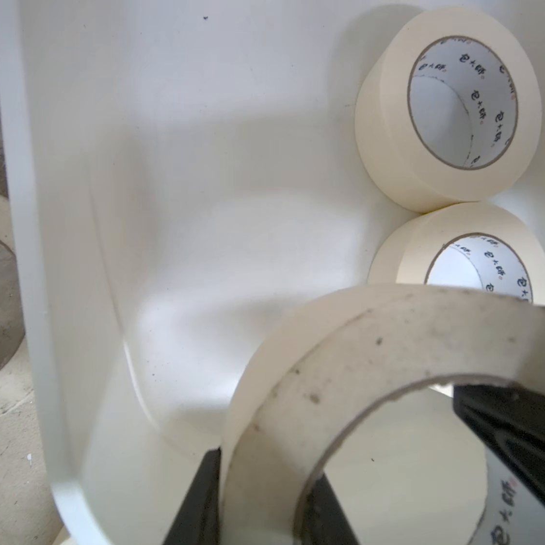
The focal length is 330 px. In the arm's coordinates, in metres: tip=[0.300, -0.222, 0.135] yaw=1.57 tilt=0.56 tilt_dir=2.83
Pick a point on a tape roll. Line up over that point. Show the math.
Tape roll: at (448, 102)
Going straight down, the gripper lands at: (262, 470)
Error right in the picture: about 0.164 m
Error up in the picture: about 0.186 m
Picture right, in the arm's axes = (cos(yaw), sin(yaw)) = (cos(1.57), sin(1.57)) = (0.001, 1.000)
Picture up, in the arm's axes = (-sin(yaw), cos(yaw)) = (-1.000, 0.001)
Move = error right * picture right + error up * picture up = 0.164 * (0.001, 1.000) + 0.186 * (-1.000, 0.001) = (-0.186, 0.164) m
New position = tip + move = (0.300, -0.222) + (-0.186, 0.164) = (0.114, -0.058) m
Length of the move = sqrt((-0.186)^2 + 0.164^2) = 0.248 m
Lined up to begin with (within 0.02 m)? 0.248 >= 0.02, so no
